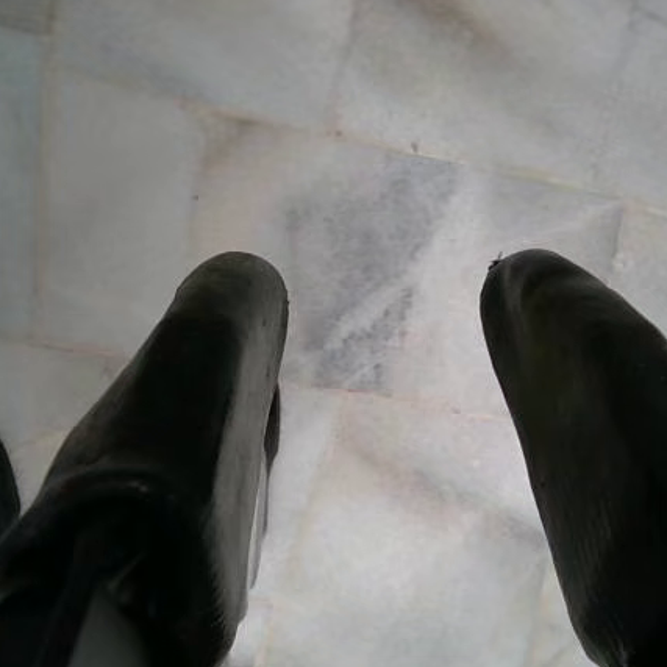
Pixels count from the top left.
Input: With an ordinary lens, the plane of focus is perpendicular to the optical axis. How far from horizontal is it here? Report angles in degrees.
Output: 3°
